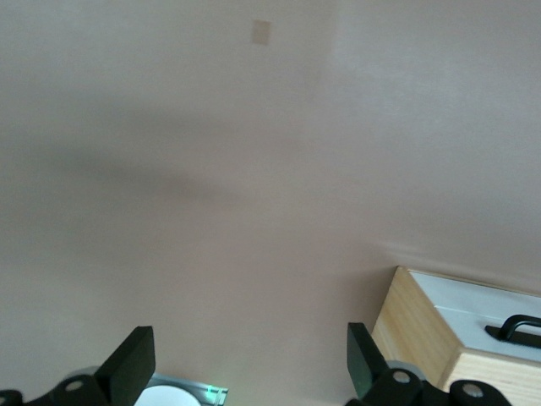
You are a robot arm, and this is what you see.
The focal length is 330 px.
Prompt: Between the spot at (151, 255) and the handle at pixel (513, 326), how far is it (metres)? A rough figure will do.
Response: Best guess: 0.54 m.

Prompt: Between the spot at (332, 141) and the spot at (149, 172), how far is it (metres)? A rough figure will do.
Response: Best guess: 0.29 m.

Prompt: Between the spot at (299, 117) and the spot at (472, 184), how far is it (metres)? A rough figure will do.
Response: Best guess: 0.30 m.

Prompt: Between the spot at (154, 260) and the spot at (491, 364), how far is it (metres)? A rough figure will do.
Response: Best guess: 0.50 m.

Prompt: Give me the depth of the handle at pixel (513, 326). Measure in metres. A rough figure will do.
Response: It's roughly 0.42 m from the lens.

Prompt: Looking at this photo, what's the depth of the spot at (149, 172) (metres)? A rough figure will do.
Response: About 0.51 m.

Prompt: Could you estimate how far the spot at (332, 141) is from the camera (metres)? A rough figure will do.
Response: Roughly 0.49 m from the viewpoint.

